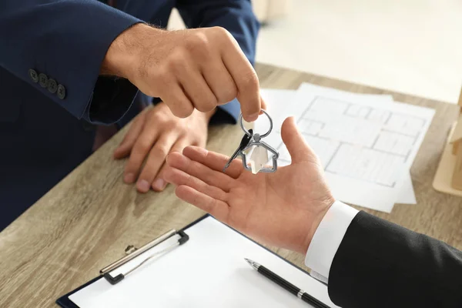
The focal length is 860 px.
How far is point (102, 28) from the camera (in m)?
0.900
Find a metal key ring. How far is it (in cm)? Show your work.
Pixel: (249, 133)
Edge pixels: (239, 123), (272, 125)
Span in pixels = sqrt((272 - 239)^2 + (125 - 123)^2) = 33 px
Physical span: about 3.6 cm
Depth = focal length * physical span / span in pixels = 860 * 3.6 / 33 = 93.8 cm
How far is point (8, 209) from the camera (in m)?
1.115
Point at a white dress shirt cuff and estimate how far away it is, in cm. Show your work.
Pixel: (328, 239)
Edge pixels: (313, 276), (343, 203)
Span in pixels = sqrt((343 - 313)^2 + (276 - 203)^2) = 79 px
Physical span: about 8.0 cm
Depth = focal length * physical span / span in pixels = 860 * 8.0 / 79 = 87.1 cm
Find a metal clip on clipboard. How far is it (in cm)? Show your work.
Pixel: (139, 252)
Edge pixels: (103, 276), (184, 232)
Span in pixels = sqrt((184 - 103)^2 + (276 - 232)^2) = 92 px
Physical span: about 9.5 cm
Depth = focal length * physical span / span in pixels = 860 * 9.5 / 92 = 88.8 cm
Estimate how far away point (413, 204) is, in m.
0.977
